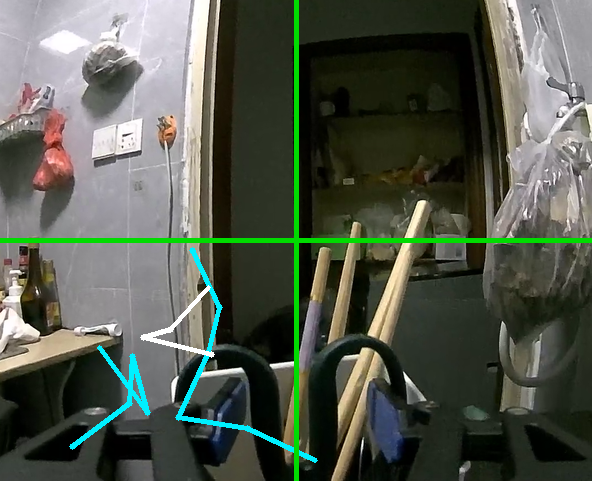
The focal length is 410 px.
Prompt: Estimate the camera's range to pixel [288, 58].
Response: Pixel [288, 58] sits 2.10 meters from the camera.

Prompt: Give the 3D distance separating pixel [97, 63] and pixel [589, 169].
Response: The distance separating pixel [97, 63] and pixel [589, 169] is roughly 1.09 meters.

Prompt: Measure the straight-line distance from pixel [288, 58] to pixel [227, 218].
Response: Measured in 3D, the distance from pixel [288, 58] to pixel [227, 218] is 1.44 meters.

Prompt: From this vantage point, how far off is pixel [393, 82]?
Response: From the lens, pixel [393, 82] is about 2.06 meters away.

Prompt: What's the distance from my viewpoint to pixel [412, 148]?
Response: Along the camera's viewing axis, pixel [412, 148] is 2.02 meters out.

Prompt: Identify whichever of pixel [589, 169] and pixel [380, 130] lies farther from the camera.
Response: Of pixel [589, 169] and pixel [380, 130], the more remote from the camera is pixel [380, 130].

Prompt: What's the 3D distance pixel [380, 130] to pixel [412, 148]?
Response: The distance from pixel [380, 130] to pixel [412, 148] is 0.19 meters.

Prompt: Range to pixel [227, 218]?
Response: The estimated depth of pixel [227, 218] from the camera is 1.03 meters.

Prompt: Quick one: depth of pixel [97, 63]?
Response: The camera sees pixel [97, 63] at a depth of 0.91 meters.

